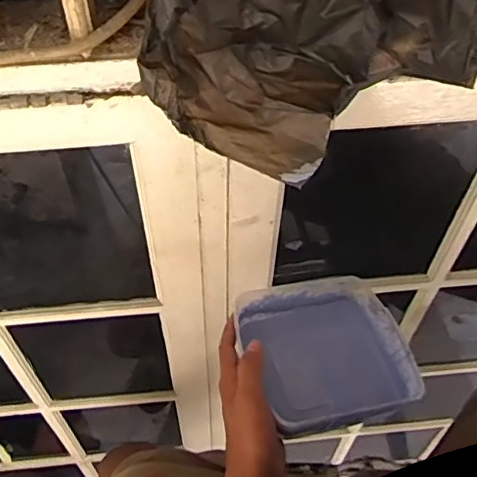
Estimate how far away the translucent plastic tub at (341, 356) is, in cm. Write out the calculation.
Edge pixels: (240, 355), (390, 312)
True span ≈ 17.2 cm
Span in the image = √((390 - 240)² + (355 - 312)²) = 156 px
Focal length ≈ 530 px
Depth = focal length × true span / span in the image = 530 × 17.2 / 156 = 58.4 cm
